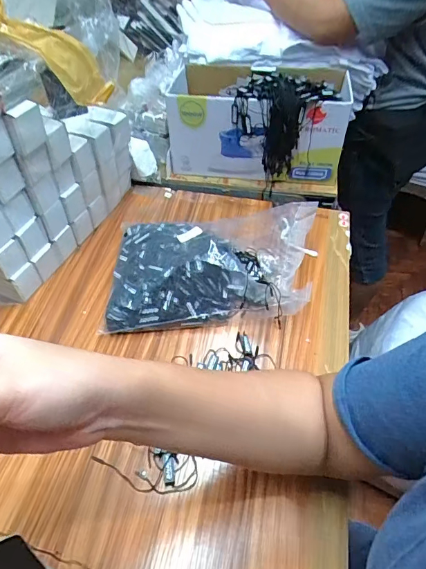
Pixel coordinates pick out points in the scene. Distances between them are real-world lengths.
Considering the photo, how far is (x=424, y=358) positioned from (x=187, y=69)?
0.606 meters

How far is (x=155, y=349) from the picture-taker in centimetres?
50.6

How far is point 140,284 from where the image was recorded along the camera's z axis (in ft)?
1.621

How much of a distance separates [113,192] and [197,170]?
0.152m

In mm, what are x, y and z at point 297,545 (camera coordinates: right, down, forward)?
(73, 226, 350)

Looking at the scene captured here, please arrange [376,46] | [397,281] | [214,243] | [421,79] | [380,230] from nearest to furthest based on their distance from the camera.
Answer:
[214,243], [376,46], [421,79], [380,230], [397,281]

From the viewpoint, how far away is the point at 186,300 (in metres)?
0.499

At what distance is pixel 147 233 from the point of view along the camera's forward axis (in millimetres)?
539

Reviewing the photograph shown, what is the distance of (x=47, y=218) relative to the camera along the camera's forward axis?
524 mm

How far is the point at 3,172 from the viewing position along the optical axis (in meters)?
0.437

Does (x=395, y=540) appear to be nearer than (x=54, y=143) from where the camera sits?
Yes

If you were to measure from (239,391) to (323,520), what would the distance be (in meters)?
0.175

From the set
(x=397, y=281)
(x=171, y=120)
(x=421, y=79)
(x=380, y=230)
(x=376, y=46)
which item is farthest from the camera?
(x=397, y=281)

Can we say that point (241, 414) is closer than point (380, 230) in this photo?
Yes

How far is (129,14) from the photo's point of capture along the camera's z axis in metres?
1.030

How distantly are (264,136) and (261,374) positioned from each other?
40.6 centimetres

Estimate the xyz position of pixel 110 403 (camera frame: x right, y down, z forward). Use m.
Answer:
(-0.055, 0.064, 0.215)

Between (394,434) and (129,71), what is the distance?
1.021m

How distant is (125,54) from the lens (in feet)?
3.302

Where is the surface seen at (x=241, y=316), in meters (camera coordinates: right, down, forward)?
(0.035, 0.040, 0.508)

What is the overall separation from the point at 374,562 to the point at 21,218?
481mm

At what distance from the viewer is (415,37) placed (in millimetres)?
716

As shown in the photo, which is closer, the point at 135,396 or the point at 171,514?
the point at 135,396
